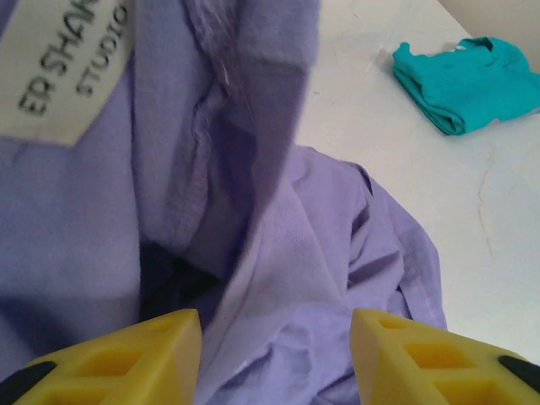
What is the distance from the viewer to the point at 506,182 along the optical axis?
1.389 feet

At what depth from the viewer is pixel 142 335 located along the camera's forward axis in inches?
2.97

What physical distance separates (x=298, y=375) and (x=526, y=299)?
26.9 cm

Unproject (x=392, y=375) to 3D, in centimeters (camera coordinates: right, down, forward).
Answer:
(2.4, 3.4, 6.4)

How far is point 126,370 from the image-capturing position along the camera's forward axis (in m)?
0.072

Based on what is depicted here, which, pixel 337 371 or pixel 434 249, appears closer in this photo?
pixel 337 371

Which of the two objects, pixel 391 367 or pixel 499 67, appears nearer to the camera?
pixel 391 367

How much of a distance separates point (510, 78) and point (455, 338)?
21.84 inches

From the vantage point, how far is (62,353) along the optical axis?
0.068 metres

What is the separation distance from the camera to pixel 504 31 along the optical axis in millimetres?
598

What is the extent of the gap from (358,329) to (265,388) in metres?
0.157

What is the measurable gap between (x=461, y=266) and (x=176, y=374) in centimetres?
34.0

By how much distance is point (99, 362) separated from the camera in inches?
2.74

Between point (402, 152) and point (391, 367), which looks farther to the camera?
point (402, 152)

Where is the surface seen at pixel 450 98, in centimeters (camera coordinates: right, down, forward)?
(23.6, -13.6, 43.0)

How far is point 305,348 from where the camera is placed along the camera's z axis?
23.4cm

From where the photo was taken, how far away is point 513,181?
0.427m

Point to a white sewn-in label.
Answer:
(63, 72)
